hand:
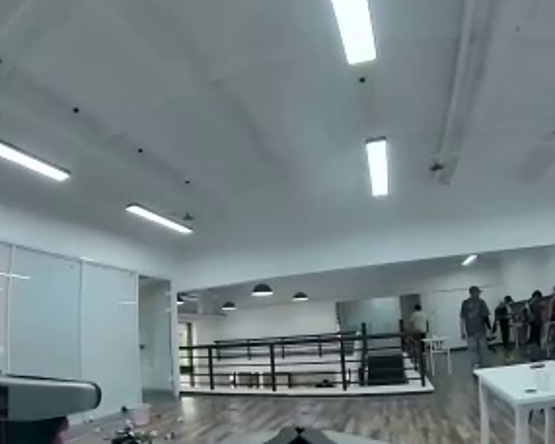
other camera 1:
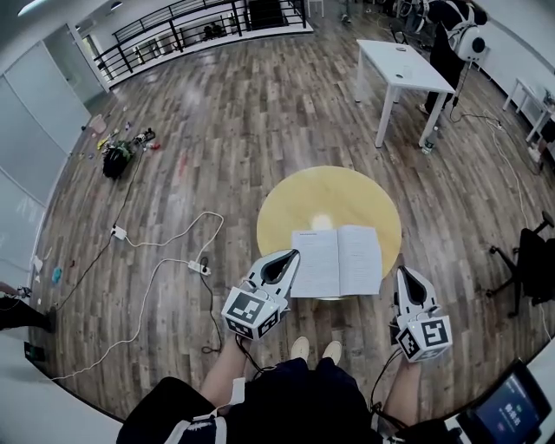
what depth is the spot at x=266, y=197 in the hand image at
5.55 meters
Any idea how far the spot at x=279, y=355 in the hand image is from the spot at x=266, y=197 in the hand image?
2.99 meters
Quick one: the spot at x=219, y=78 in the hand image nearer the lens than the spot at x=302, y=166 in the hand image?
Yes
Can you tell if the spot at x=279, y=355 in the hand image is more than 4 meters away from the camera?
Yes
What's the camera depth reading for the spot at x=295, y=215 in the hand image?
5.34 meters
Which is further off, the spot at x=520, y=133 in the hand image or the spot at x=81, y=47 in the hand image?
The spot at x=520, y=133 in the hand image
